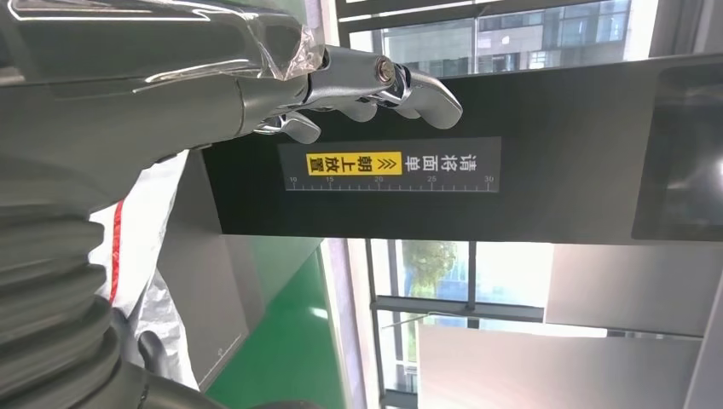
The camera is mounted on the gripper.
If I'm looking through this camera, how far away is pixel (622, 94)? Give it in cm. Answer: 27.7
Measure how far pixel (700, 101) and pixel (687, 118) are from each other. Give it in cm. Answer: 1.3
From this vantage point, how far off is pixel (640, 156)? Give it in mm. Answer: 289
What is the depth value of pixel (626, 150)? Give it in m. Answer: 0.289
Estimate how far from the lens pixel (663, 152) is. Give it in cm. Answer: 28.5
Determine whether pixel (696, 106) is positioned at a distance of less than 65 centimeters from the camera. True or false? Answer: true
